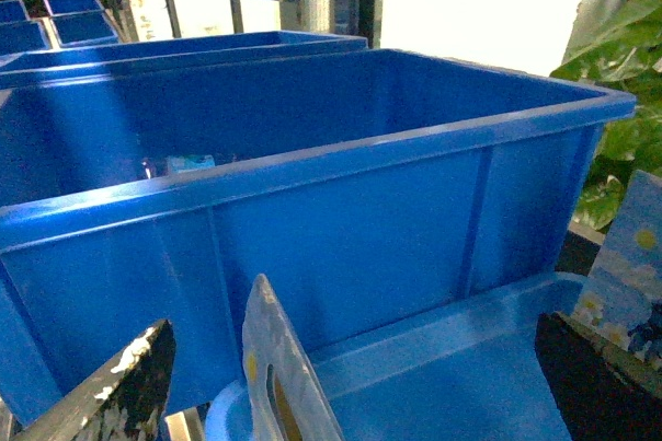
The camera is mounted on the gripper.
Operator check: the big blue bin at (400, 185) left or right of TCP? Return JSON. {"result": "right"}
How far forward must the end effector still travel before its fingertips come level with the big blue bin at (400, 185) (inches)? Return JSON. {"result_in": 7.2}
